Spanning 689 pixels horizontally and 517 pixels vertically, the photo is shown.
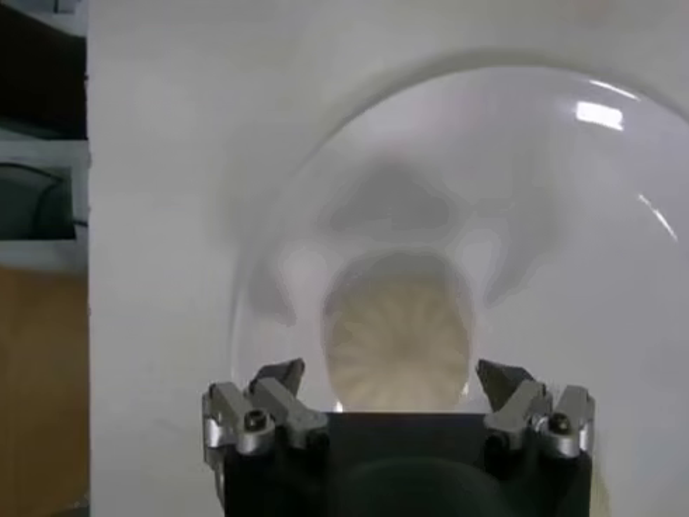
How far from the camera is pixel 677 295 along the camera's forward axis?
25.5 cm

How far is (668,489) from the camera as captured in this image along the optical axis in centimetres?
25.3

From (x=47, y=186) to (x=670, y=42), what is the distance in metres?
0.879

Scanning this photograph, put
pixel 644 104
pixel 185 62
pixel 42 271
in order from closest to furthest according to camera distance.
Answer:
pixel 644 104 < pixel 185 62 < pixel 42 271

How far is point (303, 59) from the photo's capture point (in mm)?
271

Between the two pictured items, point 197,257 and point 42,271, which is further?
point 42,271

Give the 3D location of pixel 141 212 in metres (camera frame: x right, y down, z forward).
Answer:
(-0.117, -0.026, 0.271)

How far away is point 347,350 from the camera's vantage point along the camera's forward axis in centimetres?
26.1

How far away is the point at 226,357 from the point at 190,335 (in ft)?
0.081

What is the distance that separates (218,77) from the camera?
0.272m

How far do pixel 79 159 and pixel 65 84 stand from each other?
12.3 centimetres

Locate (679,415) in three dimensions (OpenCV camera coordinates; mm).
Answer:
(195, 91, 254)

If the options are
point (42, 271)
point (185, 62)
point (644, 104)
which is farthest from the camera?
point (42, 271)

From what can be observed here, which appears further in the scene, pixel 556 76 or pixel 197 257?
pixel 197 257

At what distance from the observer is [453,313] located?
0.260 m

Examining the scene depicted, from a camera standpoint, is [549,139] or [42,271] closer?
[549,139]

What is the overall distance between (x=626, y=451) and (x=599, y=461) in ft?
0.055

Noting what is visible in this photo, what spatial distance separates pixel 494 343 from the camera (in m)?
0.260

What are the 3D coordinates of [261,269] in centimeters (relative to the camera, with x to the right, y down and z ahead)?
(-4.6, 0.6, 25.9)

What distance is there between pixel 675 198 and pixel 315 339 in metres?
0.220

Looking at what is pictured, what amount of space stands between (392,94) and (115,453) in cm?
26.1

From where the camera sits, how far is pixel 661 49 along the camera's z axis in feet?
0.868

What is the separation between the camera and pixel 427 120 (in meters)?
0.246
